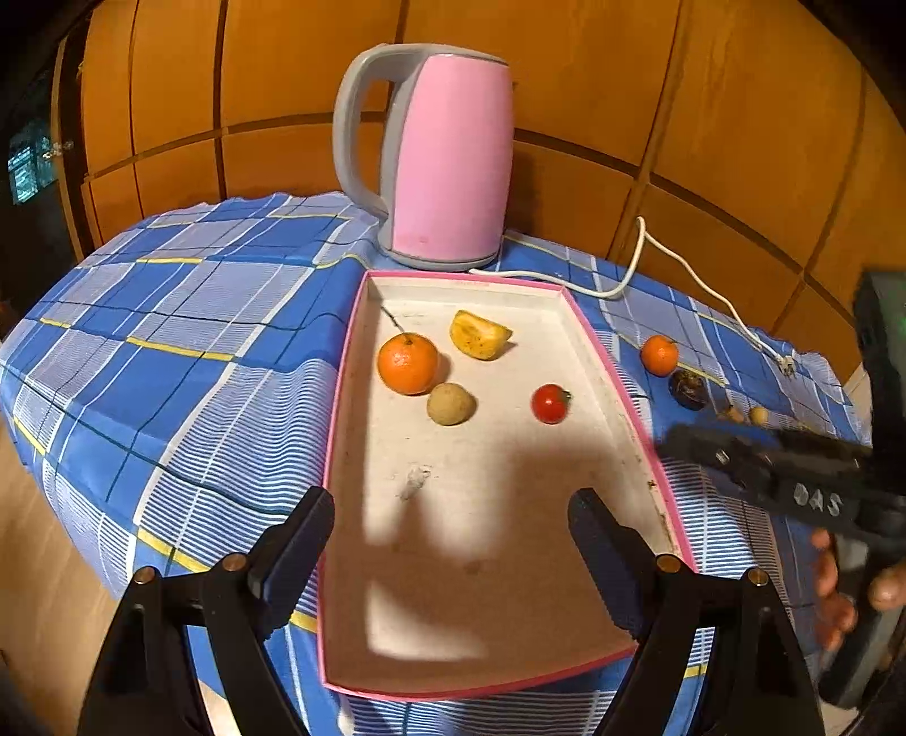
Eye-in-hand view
**Question:** Measured from the camera, what are the coordinates of the pink kettle along x right, y down, z forward? Please use centimetres.
**Answer:** (-0.1, -22.2, 26.4)

